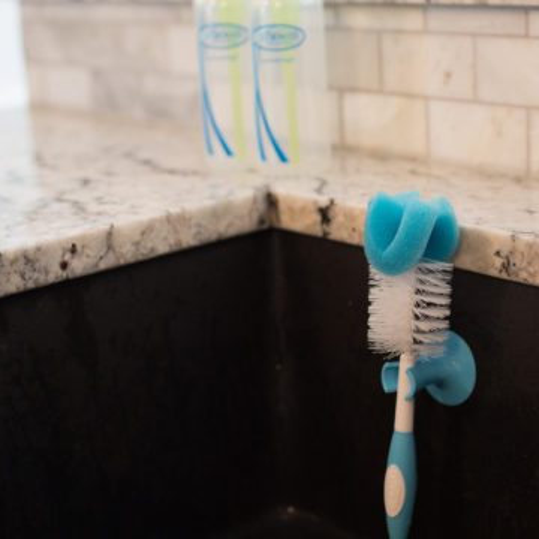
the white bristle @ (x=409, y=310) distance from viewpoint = 1009mm
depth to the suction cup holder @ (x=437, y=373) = 1037mm
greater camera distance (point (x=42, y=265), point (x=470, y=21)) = point (x=470, y=21)
